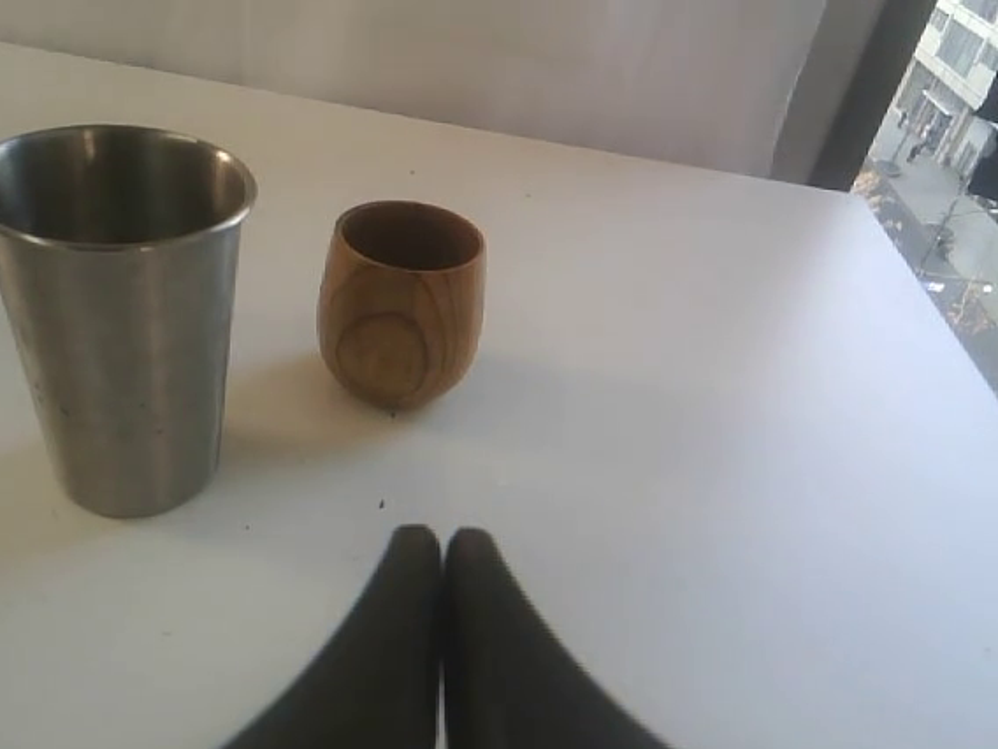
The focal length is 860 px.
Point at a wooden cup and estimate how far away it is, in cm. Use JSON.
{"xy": [371, 329], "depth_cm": 36.1}
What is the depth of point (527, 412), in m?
0.411
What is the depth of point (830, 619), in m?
0.327
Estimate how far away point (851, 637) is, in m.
0.320
